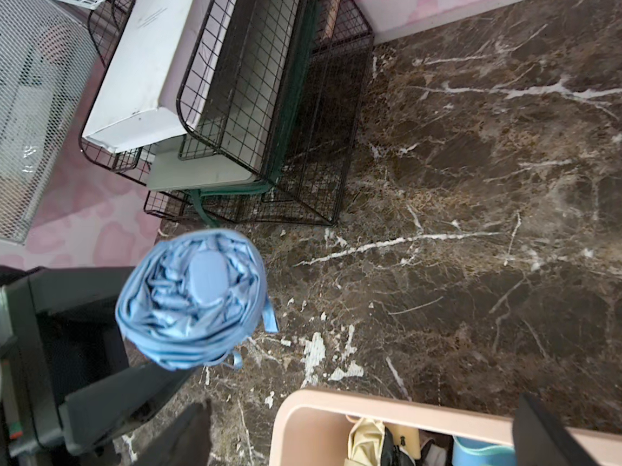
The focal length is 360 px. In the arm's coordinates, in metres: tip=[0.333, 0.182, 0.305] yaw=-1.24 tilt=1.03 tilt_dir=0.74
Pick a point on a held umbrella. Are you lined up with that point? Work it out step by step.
Held umbrella: at (194, 298)
Going straight down, the gripper lands at: (496, 415)
Gap right in the picture: about -0.074 m
Gap up in the picture: about 0.040 m
Picture right, in the arm's axes = (cos(yaw), sin(yaw)) = (cos(-1.24), sin(-1.24)) = (0.325, -0.946)
Picture up, in the arm's axes = (-sin(yaw), cos(yaw)) = (0.946, 0.325)
Move = gap right * picture right + gap up * picture up = -0.074 * (0.325, -0.946) + 0.040 * (0.946, 0.325) = (0.014, 0.083) m
New position = tip + move = (0.333, 0.182) + (0.014, 0.083) = (0.347, 0.265) m
Distance to move = sqrt(0.014^2 + 0.083^2) = 0.084 m
Lined up (within 0.02 m)? 0.084 >= 0.02, so no
